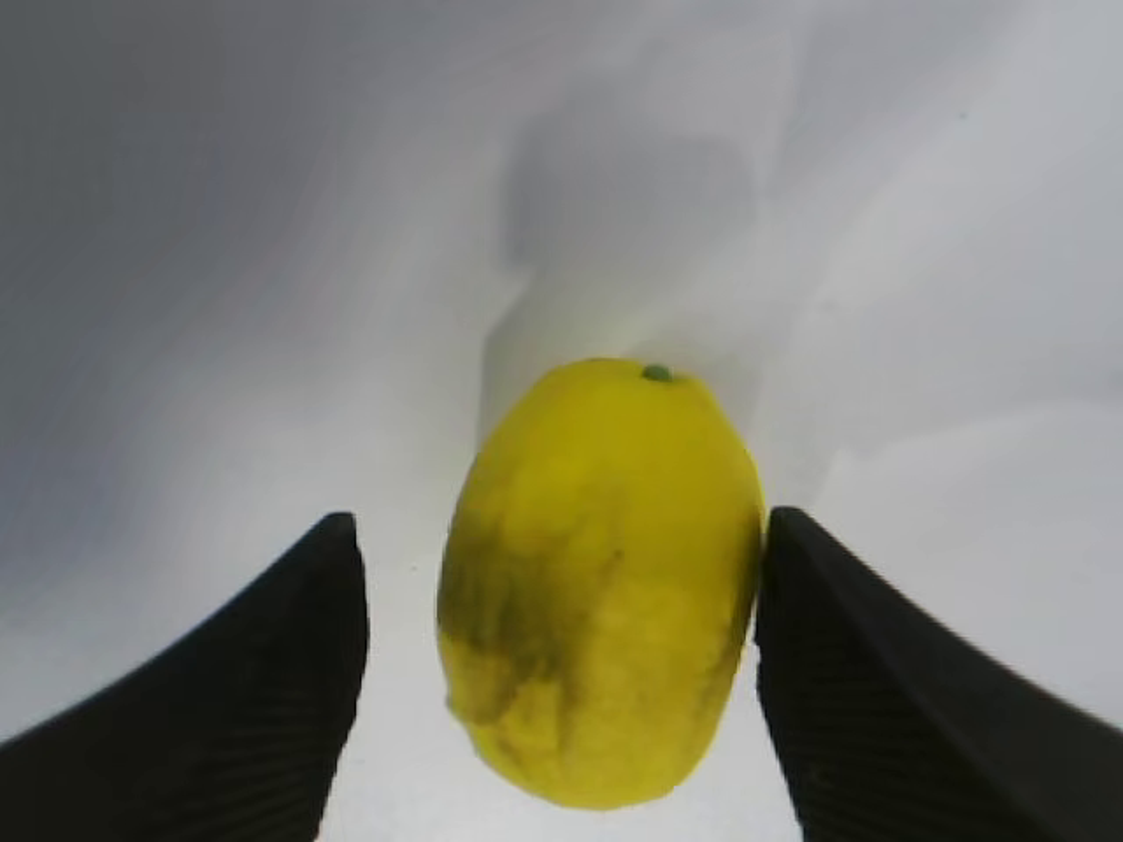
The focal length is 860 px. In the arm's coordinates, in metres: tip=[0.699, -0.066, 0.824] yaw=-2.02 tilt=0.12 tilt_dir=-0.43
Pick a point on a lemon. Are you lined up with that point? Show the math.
Lemon: at (597, 577)
Where the gripper would land: (557, 570)
Error right in the picture ~ 0.005 m
Error up in the picture ~ 0.008 m
Picture right, in the arm's axes = (cos(yaw), sin(yaw)) = (cos(-2.02), sin(-2.02)) = (-0.434, -0.901)
Picture up, in the arm's axes = (-sin(yaw), cos(yaw)) = (0.901, -0.434)
Move = error right * picture right + error up * picture up = 0.005 * (-0.434, -0.901) + 0.008 * (0.901, -0.434) = (0.005, -0.008) m
Goal = tip + move = (0.699, -0.066) + (0.005, -0.008) = (0.704, -0.074) m
Distance to move = sqrt(0.005**2 + (-0.008)**2) = 0.009 m
Lined up (within 0.02 m)? 0.009 < 0.02, so yes
